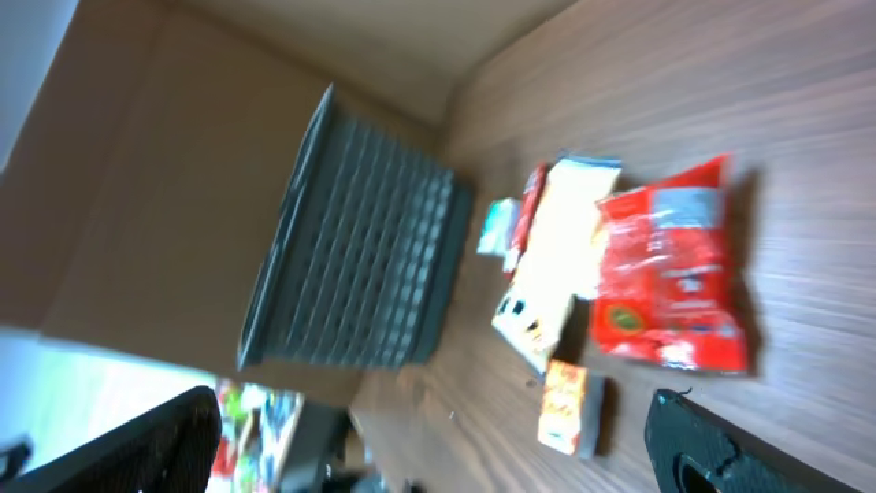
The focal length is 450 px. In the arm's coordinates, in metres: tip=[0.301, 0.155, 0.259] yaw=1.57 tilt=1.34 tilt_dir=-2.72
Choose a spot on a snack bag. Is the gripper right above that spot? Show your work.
Snack bag: pixel (664, 323)
Where the gripper would land: right of the image
Error right in the image: about -0.083 m
Error up in the image: about 0.124 m
Image right, in the arm's axes = (cos(yaw), sin(yaw)) = (cos(1.57), sin(1.57)) = (0.001, 1.000)
Image up, in the arm's axes = (-sin(yaw), cos(yaw)) = (-1.000, 0.001)
Move = error right * image right + error up * image up = -0.083 * (0.001, 1.000) + 0.124 * (-1.000, 0.001) = (-0.124, -0.083) m
Goal = tip + move = (0.301, 0.155) + (-0.124, -0.083) = (0.177, 0.072) m
Length of the move = sqrt((-0.124)^2 + (-0.083)^2) = 0.149 m
Lined up (within 0.02 m)? 0.149 >= 0.02, so no
